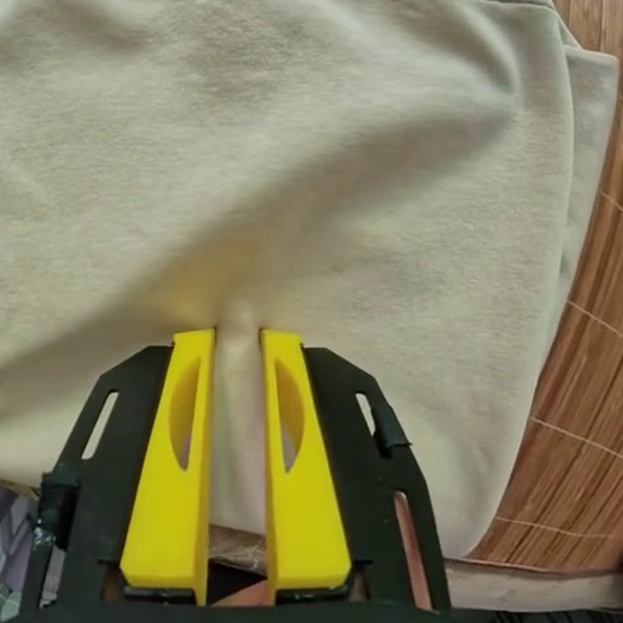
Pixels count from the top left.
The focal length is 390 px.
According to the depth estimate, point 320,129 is 142 millimeters from the camera.
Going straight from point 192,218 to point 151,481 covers 100 millimeters.
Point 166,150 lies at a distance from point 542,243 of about 173 millimeters.
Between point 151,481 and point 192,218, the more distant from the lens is point 192,218.
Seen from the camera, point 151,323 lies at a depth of 148 millimeters.
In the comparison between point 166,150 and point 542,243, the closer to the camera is point 166,150.
